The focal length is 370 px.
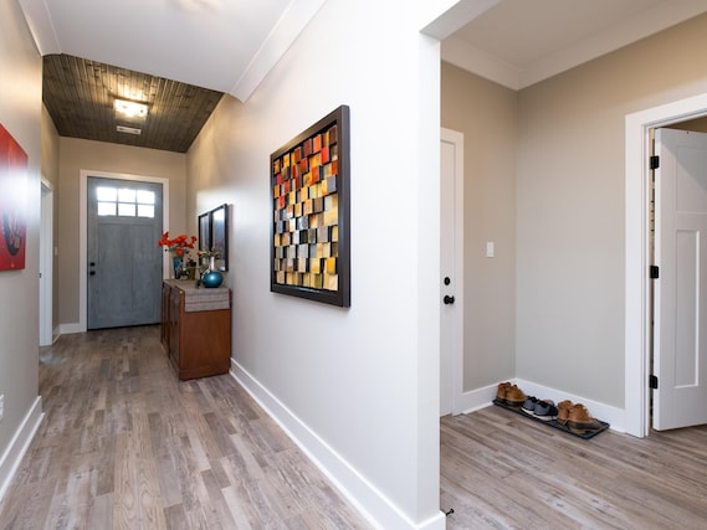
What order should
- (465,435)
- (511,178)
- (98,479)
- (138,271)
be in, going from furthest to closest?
(138,271)
(511,178)
(465,435)
(98,479)

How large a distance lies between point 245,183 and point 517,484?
9.39 feet

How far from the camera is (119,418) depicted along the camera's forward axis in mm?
2494

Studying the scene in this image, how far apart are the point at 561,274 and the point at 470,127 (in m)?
1.27

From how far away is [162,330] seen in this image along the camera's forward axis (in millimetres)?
4510

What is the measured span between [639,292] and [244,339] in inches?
115

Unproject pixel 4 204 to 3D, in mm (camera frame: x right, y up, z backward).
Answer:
(-1653, 287, -1725)

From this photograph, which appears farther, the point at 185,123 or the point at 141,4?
the point at 185,123

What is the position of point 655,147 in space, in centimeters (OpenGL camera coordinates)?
(186, 73, -230)

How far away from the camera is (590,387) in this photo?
2.56 m

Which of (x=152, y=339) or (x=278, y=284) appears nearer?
(x=278, y=284)

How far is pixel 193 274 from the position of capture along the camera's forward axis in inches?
186

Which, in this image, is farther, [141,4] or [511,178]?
[511,178]

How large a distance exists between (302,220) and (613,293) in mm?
2079

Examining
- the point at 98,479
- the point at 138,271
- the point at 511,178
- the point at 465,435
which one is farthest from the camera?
the point at 138,271

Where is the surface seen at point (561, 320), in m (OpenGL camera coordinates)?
(1.52, -0.41, -2.73)

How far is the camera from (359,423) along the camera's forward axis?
67.6 inches

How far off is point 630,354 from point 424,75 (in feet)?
7.15

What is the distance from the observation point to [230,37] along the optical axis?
2427mm

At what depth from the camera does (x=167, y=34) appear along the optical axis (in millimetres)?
2371

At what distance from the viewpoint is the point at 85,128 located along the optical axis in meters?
4.80

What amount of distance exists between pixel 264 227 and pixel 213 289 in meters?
1.06

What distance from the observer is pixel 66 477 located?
182 cm
